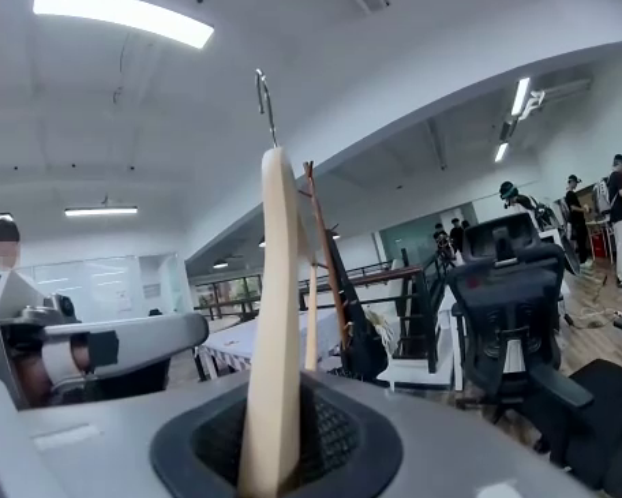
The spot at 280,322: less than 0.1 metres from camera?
Yes
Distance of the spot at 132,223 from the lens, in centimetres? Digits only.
344.9
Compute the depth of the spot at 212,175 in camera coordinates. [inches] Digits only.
133.2
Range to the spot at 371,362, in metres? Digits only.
0.856
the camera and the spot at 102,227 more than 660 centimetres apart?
No
